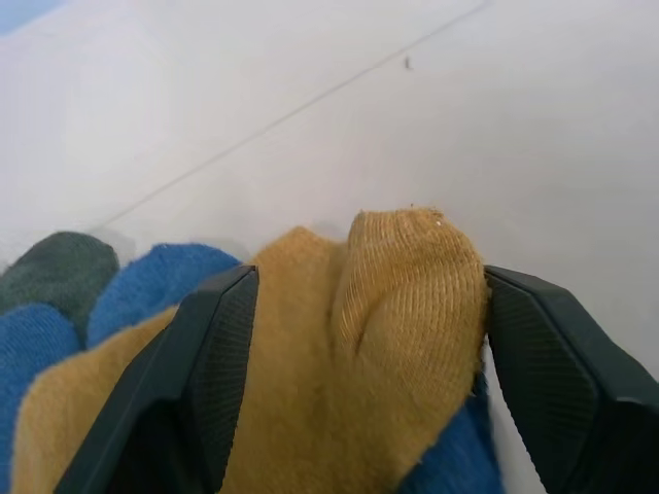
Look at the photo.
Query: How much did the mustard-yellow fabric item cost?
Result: The photo can't show what it cost.
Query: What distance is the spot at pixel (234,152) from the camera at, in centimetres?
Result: 23.1
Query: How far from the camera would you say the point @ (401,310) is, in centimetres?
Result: 9.2
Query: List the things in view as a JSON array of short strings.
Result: ["mustard-yellow fabric, likely socks", "blue fabric, likely socks", "dark grey-green fabric, likely a sock", "black gripper fingers", "pale surface"]
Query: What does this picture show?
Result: A close-up of a black two-fingered gripper at a bunch of soft fabric items, which look like socks, on a pale surface.
